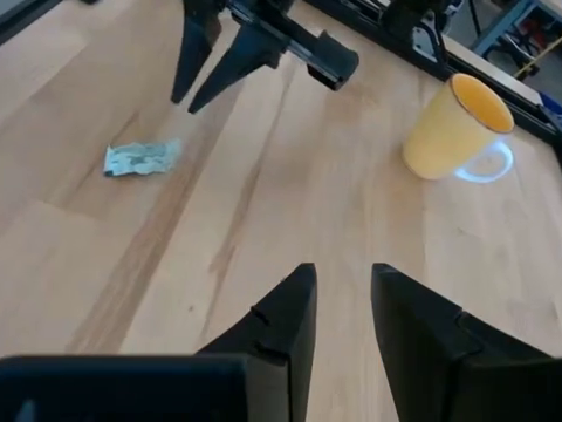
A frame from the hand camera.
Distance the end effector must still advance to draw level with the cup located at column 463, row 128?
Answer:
29.6 cm
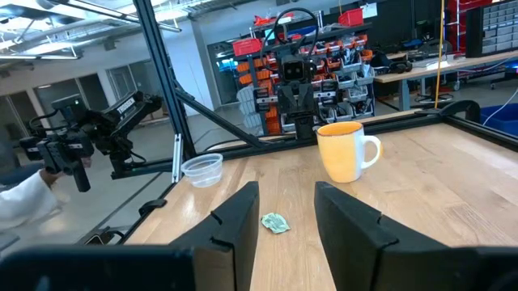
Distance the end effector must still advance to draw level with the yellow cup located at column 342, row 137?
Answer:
34.2 cm
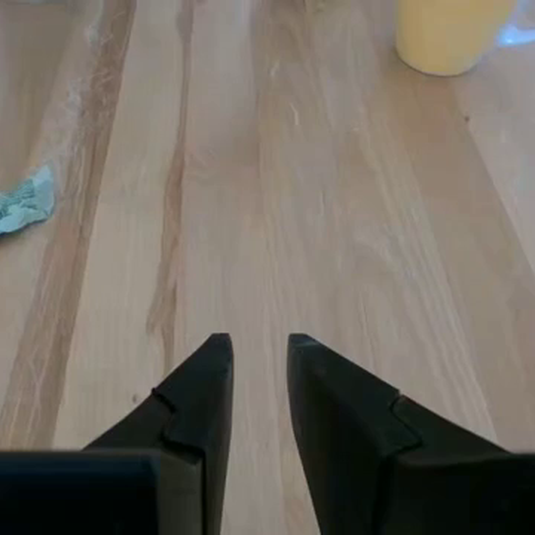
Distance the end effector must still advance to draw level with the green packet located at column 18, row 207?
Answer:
15.4 cm
